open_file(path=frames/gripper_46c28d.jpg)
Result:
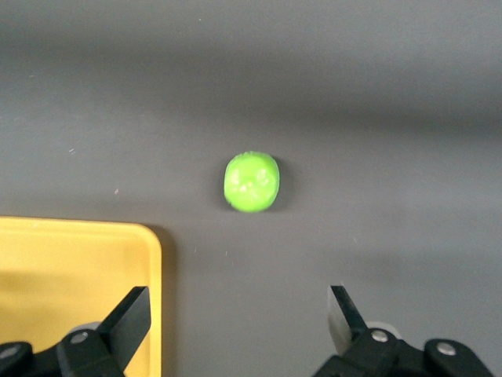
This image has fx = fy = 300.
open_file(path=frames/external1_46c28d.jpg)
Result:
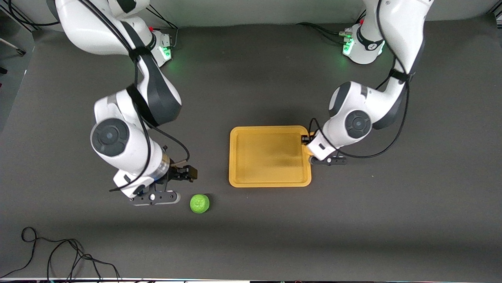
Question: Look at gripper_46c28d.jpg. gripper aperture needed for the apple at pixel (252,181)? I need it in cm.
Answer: roughly 6.4 cm

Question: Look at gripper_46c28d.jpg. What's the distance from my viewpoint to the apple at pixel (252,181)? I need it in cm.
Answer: roughly 33.8 cm

